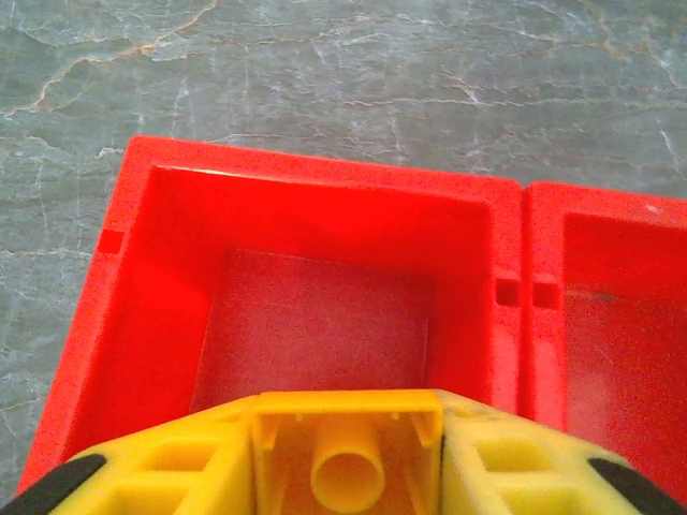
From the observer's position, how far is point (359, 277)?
0.19 meters

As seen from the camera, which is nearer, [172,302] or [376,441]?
[376,441]

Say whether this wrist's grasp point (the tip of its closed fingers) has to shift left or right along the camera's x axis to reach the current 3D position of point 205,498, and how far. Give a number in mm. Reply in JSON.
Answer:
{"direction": "left", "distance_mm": 19}

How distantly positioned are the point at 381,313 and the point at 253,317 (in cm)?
5.7

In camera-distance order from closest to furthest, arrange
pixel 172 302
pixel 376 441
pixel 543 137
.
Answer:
pixel 376 441, pixel 172 302, pixel 543 137

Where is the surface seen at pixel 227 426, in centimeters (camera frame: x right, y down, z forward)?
(-2.0, 3.0, 7.5)

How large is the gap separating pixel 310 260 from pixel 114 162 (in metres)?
0.12

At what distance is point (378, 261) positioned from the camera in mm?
184

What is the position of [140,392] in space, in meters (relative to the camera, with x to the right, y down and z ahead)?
(-0.064, 0.043, 0.135)

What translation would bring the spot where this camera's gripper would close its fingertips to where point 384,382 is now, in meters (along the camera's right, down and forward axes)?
(0.019, 0.018, 0.086)

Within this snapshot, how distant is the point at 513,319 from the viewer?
11.2 centimetres

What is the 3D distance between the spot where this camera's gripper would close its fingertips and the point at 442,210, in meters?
0.07

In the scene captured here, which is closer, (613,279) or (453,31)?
(613,279)

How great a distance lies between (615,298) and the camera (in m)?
0.19

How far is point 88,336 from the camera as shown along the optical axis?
0.365ft

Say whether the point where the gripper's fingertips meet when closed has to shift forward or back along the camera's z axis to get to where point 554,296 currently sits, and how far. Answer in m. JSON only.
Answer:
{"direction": "forward", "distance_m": 0.019}

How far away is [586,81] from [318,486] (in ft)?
0.81

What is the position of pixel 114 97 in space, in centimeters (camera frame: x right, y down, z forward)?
(-12.1, -8.7, 22.6)

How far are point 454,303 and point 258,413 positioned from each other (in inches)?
3.76

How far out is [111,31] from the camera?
239 millimetres

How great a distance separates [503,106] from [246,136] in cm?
13.6

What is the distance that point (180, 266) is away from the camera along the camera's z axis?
15.2 centimetres

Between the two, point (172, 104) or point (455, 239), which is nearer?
point (455, 239)

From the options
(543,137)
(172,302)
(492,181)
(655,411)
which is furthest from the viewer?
(543,137)

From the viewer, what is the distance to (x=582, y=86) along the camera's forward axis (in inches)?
8.88

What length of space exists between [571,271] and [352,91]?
0.461 feet

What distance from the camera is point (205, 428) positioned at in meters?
0.07
